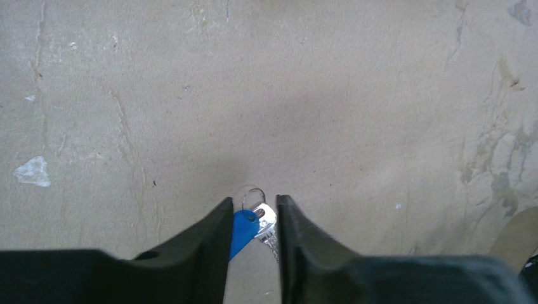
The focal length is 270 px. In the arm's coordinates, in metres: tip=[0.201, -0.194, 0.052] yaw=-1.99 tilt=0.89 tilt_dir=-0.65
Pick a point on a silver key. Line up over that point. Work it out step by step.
Silver key: pixel (264, 212)
Where the gripper would land: (244, 190)
Gap right in the image ≈ 0.014 m
Gap up in the image ≈ -0.016 m
Image right, in the arm's axes = (cos(yaw), sin(yaw)) = (cos(-1.99), sin(-1.99)) = (-0.407, -0.913)
Image up, in the arm's axes = (-sin(yaw), cos(yaw)) = (0.913, -0.407)
Move = gap right * image right + gap up * image up = 0.014 * (-0.407, -0.913) + (-0.016) * (0.913, -0.407) = (-0.020, -0.006) m
Goal = tip + move = (0.201, -0.194) + (-0.020, -0.006) = (0.181, -0.200) m
Length of the move = sqrt((-0.020)^2 + (-0.006)^2) = 0.021 m
Lined up before the move (within 0.02 m)? 0.021 >= 0.02, so no
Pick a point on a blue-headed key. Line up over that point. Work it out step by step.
Blue-headed key: pixel (245, 228)
Where the gripper would land: (244, 190)
Gap right in the image ≈ 0.000 m
Gap up in the image ≈ -0.025 m
Image right, in the arm's axes = (cos(yaw), sin(yaw)) = (cos(-1.99), sin(-1.99)) = (-0.407, -0.913)
Image up, in the arm's axes = (-sin(yaw), cos(yaw)) = (0.913, -0.407)
Move = gap right * image right + gap up * image up = 0.000 * (-0.407, -0.913) + (-0.025) * (0.913, -0.407) = (-0.023, 0.010) m
Goal = tip + move = (0.201, -0.194) + (-0.023, 0.010) = (0.178, -0.184) m
Length of the move = sqrt((-0.023)^2 + 0.010^2) = 0.025 m
Lined up before the move (within 0.02 m)? 0.025 >= 0.02, so no
